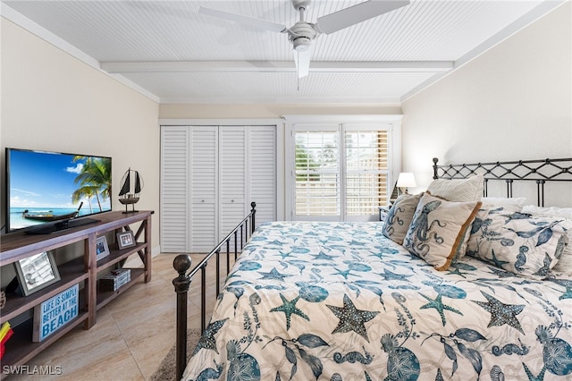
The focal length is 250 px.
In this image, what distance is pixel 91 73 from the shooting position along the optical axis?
2.73m

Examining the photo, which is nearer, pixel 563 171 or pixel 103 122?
pixel 563 171

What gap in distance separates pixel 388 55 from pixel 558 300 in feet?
8.29

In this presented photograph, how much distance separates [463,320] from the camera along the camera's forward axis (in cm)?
100

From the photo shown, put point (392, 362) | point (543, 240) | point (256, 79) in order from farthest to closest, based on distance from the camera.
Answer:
point (256, 79), point (543, 240), point (392, 362)

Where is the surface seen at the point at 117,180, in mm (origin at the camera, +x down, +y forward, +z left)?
(-128, 3143, 2099)

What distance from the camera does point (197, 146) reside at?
4.09 meters

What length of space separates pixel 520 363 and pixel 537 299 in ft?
0.89

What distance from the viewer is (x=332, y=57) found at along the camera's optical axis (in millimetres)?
2771

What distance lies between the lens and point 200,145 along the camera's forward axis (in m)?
4.09

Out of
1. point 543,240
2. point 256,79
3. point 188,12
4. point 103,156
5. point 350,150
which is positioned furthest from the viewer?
point 350,150

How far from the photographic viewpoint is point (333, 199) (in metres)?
4.04

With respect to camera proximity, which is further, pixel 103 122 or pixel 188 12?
pixel 103 122

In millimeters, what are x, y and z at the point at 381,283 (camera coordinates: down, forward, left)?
(440, 1188, -448)

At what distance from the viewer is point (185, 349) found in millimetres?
1047

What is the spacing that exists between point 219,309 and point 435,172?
2911mm

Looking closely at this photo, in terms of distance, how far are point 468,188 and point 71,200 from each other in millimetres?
3198

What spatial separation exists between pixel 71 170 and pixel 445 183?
3167 millimetres

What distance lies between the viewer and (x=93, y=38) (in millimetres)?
2348

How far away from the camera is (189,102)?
4.05 meters

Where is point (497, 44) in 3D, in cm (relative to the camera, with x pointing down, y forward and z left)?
(-129, 223, -187)

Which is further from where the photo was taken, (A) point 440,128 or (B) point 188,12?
(A) point 440,128

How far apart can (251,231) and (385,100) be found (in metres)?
2.96
